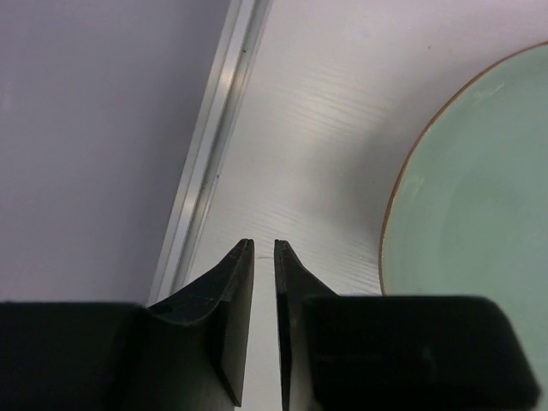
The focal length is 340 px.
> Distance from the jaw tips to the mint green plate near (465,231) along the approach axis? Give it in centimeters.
Around 4.2 centimeters forward.
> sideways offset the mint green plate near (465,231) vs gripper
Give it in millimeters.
Maybe 127 millimeters to the right.
